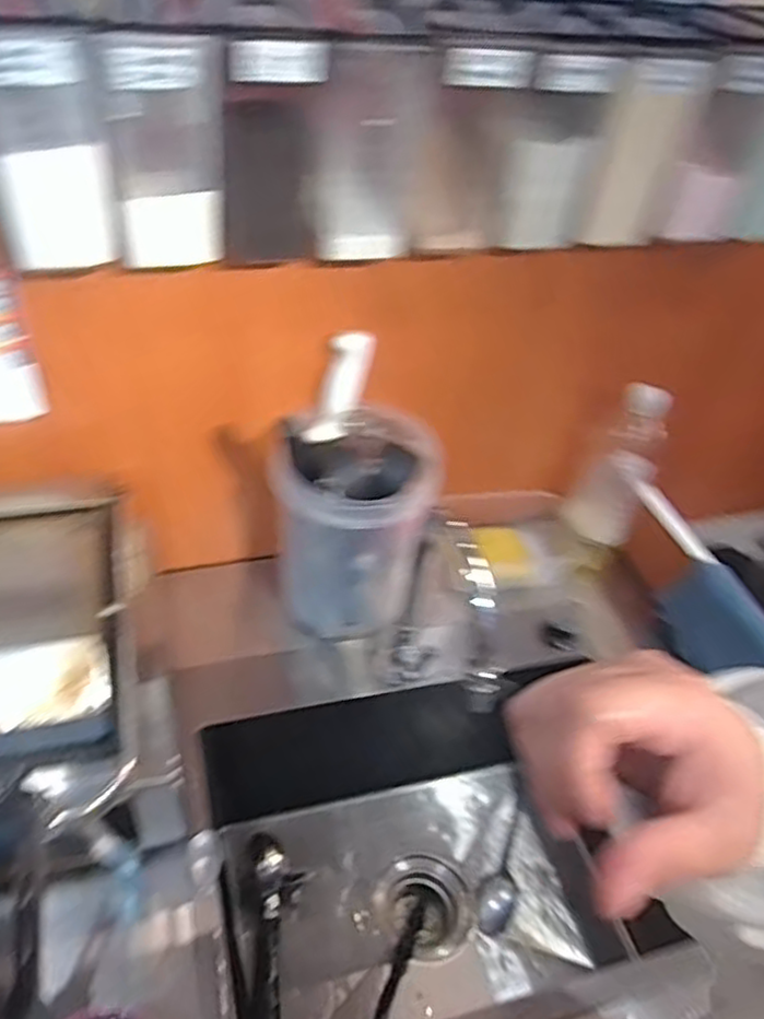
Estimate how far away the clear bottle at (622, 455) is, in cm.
94.1
